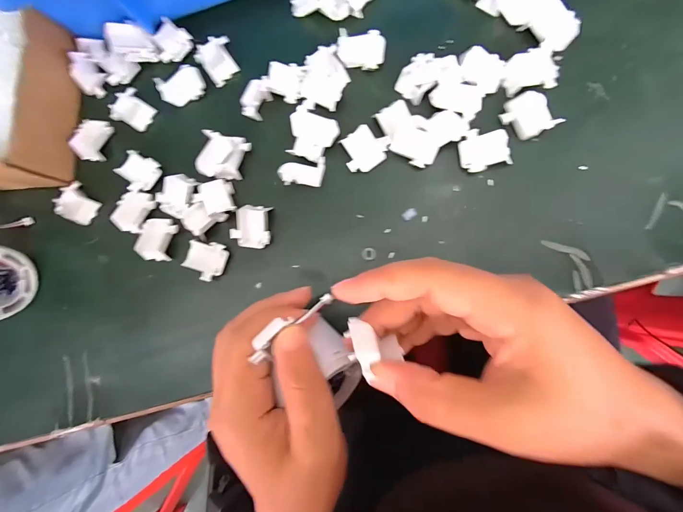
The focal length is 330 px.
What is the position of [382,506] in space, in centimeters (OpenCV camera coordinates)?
(3.9, 24.0, 31.6)

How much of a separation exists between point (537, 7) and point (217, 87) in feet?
0.82

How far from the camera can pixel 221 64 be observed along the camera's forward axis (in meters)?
0.27

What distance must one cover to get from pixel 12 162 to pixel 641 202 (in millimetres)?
443

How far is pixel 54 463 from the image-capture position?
0.54 meters

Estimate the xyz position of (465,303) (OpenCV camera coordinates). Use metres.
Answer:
(0.052, 0.020, 0.138)

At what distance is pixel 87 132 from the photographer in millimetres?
283

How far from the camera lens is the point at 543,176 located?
23.5 centimetres

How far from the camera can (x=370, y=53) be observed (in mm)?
253

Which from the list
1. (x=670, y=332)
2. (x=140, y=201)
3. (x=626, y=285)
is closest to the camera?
(x=626, y=285)

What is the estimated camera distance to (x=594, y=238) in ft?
0.74

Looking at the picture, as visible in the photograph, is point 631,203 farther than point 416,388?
Yes

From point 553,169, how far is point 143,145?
0.33 m

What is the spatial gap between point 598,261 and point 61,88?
17.09 inches

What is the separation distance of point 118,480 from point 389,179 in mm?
755

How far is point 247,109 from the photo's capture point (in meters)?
0.25

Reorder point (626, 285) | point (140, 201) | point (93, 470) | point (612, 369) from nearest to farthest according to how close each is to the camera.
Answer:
point (612, 369)
point (626, 285)
point (140, 201)
point (93, 470)

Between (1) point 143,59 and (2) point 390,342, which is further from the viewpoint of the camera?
(1) point 143,59

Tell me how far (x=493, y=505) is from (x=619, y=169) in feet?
0.94

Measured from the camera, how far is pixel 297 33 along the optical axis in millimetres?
265

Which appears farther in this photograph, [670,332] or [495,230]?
[670,332]

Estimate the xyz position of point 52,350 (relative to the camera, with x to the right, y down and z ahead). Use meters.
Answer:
(-0.244, 0.080, 0.279)

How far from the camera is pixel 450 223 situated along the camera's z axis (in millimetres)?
240
